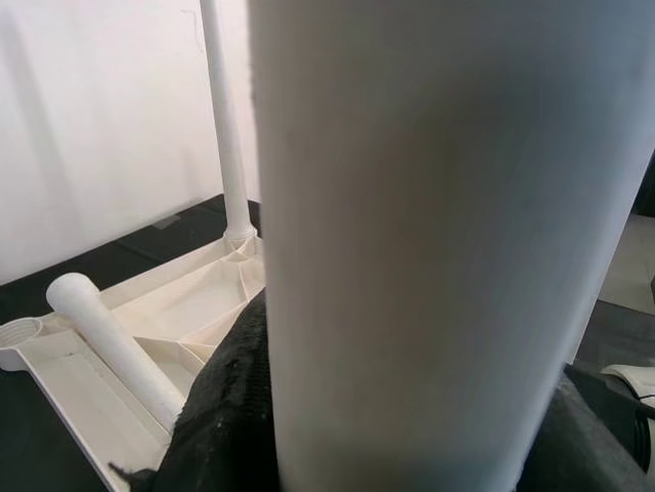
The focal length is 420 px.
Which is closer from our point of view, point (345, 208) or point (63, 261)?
point (345, 208)

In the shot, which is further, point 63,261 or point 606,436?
point 63,261

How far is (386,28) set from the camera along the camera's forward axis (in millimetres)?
42

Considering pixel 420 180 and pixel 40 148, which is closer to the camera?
pixel 420 180

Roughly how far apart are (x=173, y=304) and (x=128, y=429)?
0.603 ft

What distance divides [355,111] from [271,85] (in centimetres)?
1.2

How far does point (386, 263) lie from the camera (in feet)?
0.172

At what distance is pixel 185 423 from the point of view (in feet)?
0.206

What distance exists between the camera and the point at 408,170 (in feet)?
0.154

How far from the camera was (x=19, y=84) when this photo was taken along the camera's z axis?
564mm

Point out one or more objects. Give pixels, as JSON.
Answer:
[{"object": "loose leg", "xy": [114, 343]}]

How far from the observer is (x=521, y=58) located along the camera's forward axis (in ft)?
0.137

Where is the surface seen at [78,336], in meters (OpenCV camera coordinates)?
(-0.276, 0.096, 0.453)

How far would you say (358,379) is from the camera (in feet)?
0.199

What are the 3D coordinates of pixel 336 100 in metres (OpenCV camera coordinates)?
(0.001, -0.016, 0.047)

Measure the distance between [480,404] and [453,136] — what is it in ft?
0.129

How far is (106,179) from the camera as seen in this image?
27.75 inches
